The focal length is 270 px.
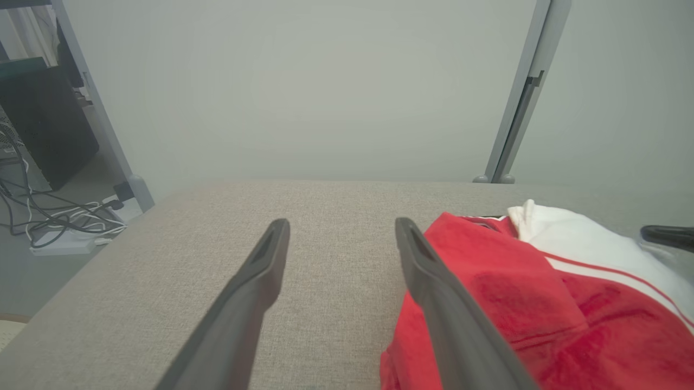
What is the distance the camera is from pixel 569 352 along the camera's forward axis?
0.153 m

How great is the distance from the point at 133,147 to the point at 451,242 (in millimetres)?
798

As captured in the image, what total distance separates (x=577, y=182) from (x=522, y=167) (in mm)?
173

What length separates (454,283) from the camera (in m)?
0.073

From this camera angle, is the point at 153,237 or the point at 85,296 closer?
the point at 85,296

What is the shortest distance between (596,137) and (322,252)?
79.8 centimetres

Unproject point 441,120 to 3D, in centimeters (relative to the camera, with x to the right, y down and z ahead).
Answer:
(22.6, -21.0, 63.8)

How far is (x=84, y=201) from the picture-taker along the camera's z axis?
1049mm

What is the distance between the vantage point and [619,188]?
72.8cm

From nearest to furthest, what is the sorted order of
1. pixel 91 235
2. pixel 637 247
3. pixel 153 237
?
1. pixel 637 247
2. pixel 153 237
3. pixel 91 235

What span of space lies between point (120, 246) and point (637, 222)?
2.126ft

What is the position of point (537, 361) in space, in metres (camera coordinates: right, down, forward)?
(0.109, 0.089, 0.148)

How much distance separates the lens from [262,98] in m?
0.605

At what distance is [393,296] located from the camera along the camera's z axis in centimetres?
23.1

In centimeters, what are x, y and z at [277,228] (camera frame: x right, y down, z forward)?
(-2.5, 0.8, 9.3)

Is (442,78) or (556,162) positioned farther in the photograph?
(556,162)

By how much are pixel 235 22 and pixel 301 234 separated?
0.494 metres

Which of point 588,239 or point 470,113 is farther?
point 470,113

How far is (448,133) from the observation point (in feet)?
2.151

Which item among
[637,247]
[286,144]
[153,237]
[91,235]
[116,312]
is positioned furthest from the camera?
[91,235]

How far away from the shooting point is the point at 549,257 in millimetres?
185

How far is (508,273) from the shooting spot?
0.145m

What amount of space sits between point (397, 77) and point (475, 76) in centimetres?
17.5
